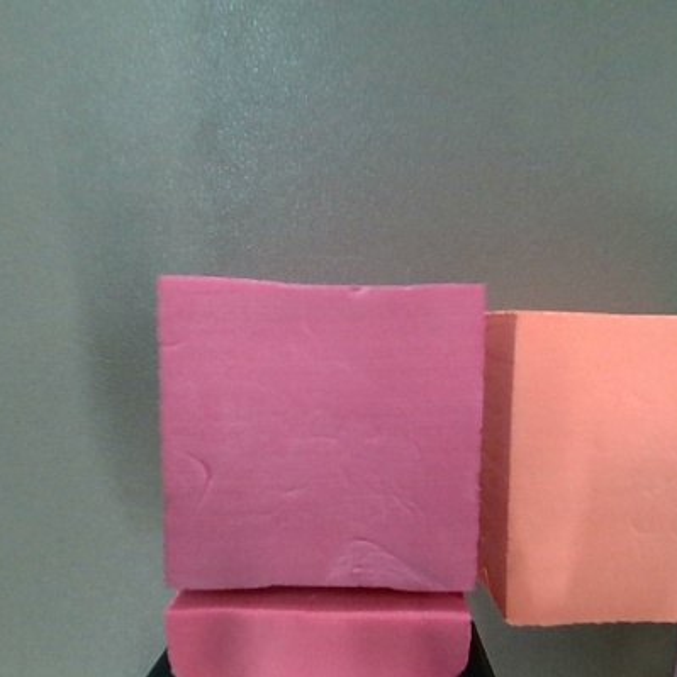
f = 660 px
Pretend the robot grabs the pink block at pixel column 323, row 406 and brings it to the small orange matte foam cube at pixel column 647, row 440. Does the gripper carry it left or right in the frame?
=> Right
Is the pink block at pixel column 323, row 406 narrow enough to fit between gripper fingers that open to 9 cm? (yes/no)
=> Yes
